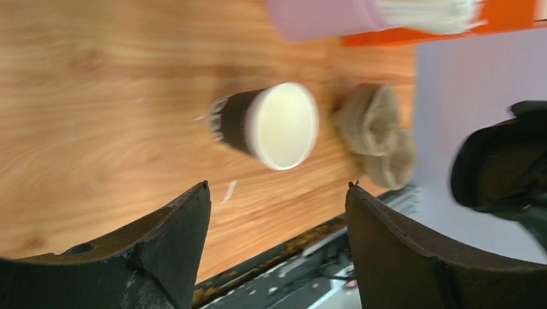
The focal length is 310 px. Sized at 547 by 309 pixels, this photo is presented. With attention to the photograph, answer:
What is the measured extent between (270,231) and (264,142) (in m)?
0.22

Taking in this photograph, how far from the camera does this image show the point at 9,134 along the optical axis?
25.9 centimetres

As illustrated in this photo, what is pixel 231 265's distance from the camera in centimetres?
44.0

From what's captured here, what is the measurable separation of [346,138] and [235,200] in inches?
8.27

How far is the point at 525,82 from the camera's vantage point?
2.079ft

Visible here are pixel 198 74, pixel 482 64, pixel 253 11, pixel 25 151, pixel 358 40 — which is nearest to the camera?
pixel 25 151

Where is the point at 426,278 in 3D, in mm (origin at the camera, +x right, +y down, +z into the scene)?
(34, 27, 68)

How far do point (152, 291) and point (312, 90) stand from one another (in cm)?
45.4

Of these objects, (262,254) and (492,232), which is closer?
(262,254)

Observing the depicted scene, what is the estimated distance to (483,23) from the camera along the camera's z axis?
387 mm

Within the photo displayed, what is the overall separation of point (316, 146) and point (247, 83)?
6.95 inches

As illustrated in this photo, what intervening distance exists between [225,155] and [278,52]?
0.17 metres

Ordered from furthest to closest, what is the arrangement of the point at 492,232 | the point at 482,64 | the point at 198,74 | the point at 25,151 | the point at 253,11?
1. the point at 492,232
2. the point at 482,64
3. the point at 253,11
4. the point at 198,74
5. the point at 25,151

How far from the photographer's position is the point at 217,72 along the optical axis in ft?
1.25

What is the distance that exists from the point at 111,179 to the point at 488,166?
1.077 ft

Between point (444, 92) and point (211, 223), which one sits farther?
point (444, 92)

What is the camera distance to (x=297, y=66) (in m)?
0.47

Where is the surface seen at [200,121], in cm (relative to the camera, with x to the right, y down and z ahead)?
(-8.7, -3.9, 37.6)

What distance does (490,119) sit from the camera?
0.69 m

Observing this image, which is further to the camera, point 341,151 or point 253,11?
point 341,151

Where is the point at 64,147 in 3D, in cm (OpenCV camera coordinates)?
(-19.0, -0.6, 28.7)

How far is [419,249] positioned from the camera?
76 millimetres

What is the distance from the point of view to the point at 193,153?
0.38m
